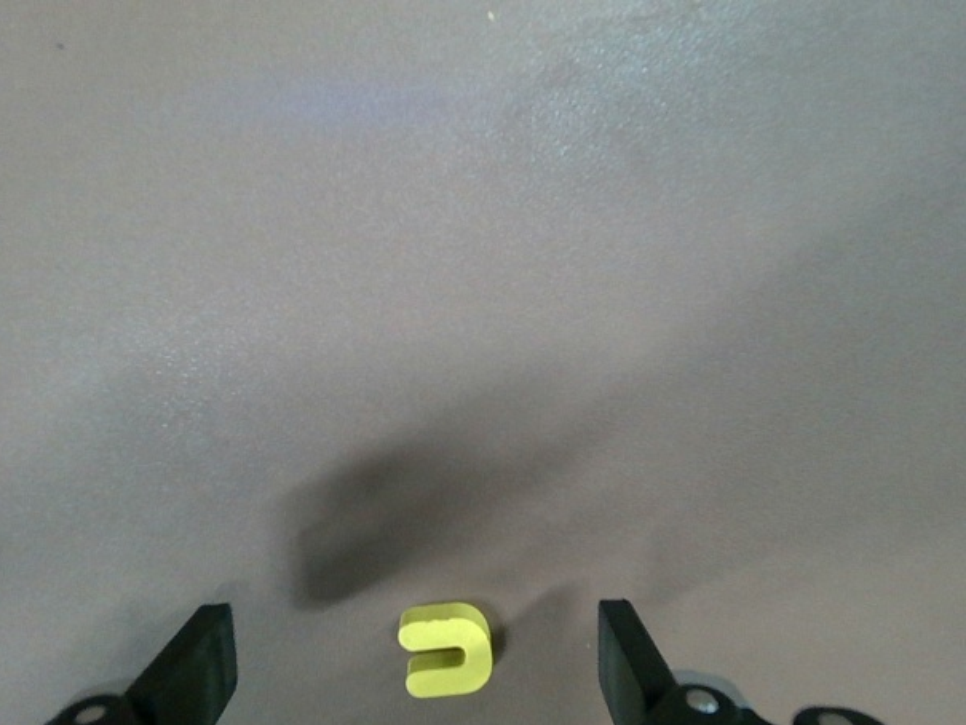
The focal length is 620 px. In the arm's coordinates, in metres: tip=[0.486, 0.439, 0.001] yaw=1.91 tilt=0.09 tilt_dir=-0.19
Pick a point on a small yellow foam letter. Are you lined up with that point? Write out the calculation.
Small yellow foam letter: at (446, 634)
Going straight down, the gripper lands at: (418, 609)
Offset right in the image: about 0.007 m
Offset up in the image: about -0.006 m
Image right, in the arm's axes = (cos(yaw), sin(yaw)) = (cos(1.91), sin(1.91)) = (-0.333, 0.943)
Image up, in the arm's axes = (-sin(yaw), cos(yaw)) = (-0.943, -0.333)
Move = offset right * image right + offset up * image up = 0.007 * (-0.333, 0.943) + (-0.006) * (-0.943, -0.333) = (0.003, 0.009) m
New position = tip + move = (0.486, 0.439) + (0.003, 0.009) = (0.489, 0.448) m
Distance to move = sqrt(0.003^2 + 0.009^2) = 0.009 m
Lined up (within 0.02 m)? 0.009 < 0.02, so yes
